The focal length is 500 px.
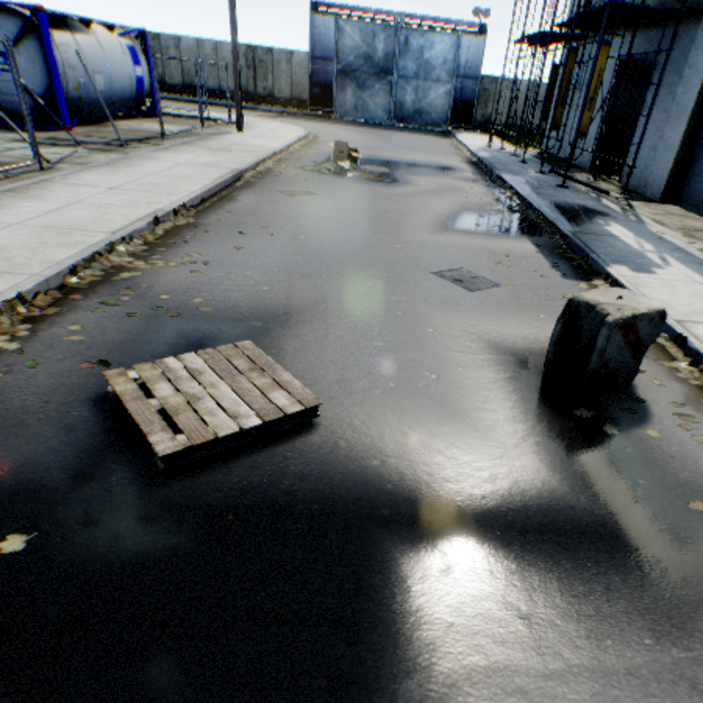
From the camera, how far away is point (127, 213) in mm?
8982

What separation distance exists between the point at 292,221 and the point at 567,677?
9269 mm

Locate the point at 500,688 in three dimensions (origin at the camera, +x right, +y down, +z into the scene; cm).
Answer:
(73, 166, 223)

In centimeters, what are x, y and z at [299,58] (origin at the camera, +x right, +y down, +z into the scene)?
(-324, -1934, 3652)

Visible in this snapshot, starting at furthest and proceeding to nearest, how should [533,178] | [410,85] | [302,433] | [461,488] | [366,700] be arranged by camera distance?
[410,85] → [533,178] → [302,433] → [461,488] → [366,700]

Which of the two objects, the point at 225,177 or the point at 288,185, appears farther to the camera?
the point at 288,185

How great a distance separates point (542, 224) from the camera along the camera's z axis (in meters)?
11.8

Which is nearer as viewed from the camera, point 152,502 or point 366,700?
point 366,700

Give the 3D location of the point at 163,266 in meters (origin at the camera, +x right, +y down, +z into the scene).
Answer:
(-2.53, -1.12, 7.34)

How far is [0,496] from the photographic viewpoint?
10.9 feet

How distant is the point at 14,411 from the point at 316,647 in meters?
3.14

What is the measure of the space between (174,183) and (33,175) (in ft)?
8.29

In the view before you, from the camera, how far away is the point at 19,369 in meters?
4.73

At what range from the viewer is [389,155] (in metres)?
21.3

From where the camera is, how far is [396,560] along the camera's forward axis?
292 cm

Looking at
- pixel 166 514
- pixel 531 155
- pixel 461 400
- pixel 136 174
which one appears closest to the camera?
pixel 166 514

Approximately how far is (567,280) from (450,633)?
277 inches

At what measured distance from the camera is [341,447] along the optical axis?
3.91 metres

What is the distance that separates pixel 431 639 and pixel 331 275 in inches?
227

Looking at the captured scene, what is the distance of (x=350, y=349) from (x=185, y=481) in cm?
245

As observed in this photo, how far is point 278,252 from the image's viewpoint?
8386 mm

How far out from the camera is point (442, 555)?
2963mm

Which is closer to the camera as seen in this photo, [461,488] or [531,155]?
[461,488]
